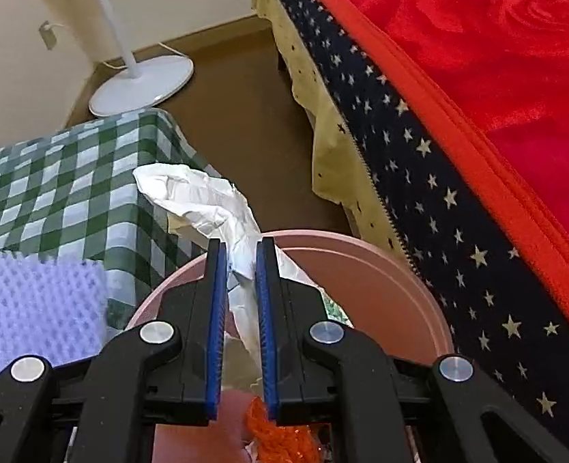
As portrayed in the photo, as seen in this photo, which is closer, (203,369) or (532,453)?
(532,453)

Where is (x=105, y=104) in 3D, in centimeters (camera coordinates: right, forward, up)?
(-59.5, 125.7, 40.9)

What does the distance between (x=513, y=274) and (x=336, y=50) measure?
11.10 inches

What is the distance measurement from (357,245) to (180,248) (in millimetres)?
234

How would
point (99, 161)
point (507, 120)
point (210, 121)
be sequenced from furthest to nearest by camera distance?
point (210, 121)
point (99, 161)
point (507, 120)

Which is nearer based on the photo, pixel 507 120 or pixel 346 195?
pixel 507 120

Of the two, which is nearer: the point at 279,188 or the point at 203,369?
the point at 203,369

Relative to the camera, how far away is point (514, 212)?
0.173 metres

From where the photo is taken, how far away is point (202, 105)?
124.1cm

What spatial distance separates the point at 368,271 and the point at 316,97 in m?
0.331

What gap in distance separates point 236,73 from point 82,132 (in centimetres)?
91.6

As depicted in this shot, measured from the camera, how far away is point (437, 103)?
234 mm

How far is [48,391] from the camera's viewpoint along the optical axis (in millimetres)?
65

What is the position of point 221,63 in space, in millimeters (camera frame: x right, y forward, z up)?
(-224, 1413, 601)

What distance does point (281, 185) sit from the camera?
95.6 cm

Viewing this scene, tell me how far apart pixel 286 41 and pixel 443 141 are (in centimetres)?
61.7

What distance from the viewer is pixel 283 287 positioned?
10.3cm

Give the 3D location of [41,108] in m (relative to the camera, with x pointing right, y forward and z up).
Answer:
(-0.710, 1.041, 0.339)

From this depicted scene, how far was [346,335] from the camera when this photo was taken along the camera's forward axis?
3.35 inches

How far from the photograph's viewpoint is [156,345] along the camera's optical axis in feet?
0.257

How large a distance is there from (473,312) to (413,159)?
10.4 cm

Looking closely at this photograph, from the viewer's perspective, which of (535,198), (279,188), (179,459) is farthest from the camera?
(279,188)

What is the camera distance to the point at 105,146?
503mm
